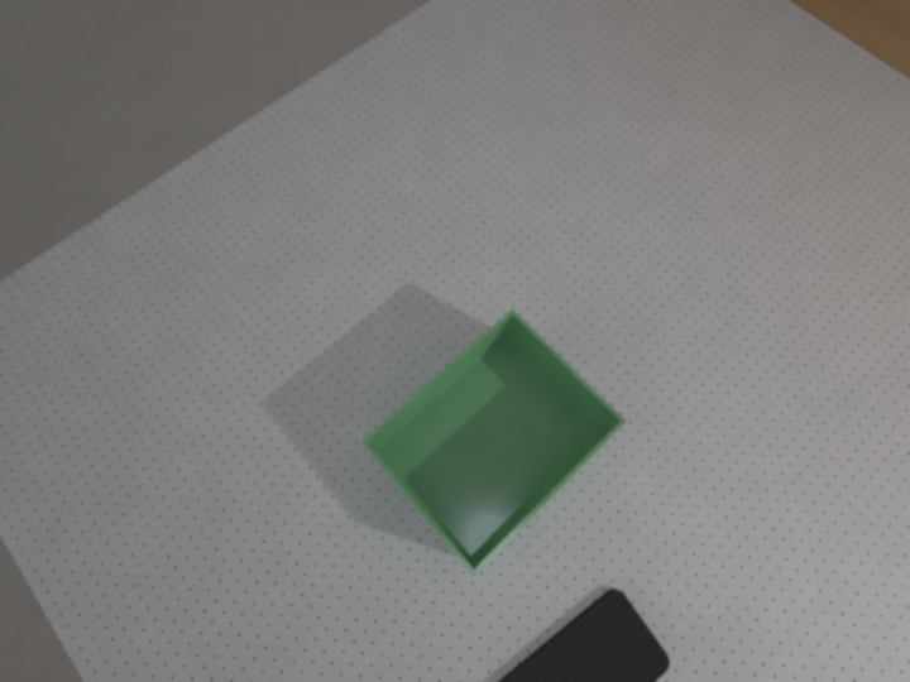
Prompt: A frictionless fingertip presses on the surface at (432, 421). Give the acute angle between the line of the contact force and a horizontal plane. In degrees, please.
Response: 90 degrees

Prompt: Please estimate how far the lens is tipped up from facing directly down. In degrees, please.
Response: 17 degrees

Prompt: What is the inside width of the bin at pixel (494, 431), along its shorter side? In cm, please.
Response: 12 cm

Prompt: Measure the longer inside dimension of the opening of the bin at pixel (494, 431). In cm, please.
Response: 16 cm

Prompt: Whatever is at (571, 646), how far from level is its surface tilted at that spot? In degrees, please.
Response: 0 degrees

